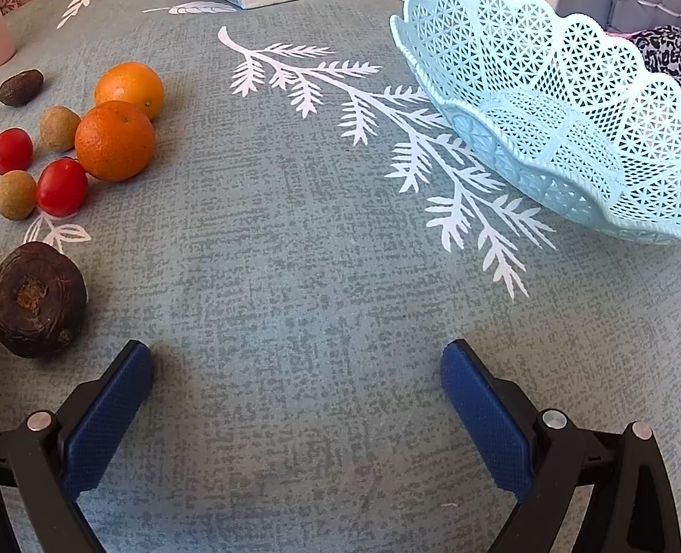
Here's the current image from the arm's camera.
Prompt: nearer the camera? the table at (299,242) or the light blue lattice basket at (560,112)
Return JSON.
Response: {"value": "table"}

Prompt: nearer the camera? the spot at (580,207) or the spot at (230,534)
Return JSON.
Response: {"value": "spot at (230,534)"}

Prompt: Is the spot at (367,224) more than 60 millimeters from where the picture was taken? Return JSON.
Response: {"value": true}

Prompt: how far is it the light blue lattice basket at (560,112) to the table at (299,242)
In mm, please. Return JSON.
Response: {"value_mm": 199}

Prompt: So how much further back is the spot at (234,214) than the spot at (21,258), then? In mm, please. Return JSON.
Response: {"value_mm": 48}

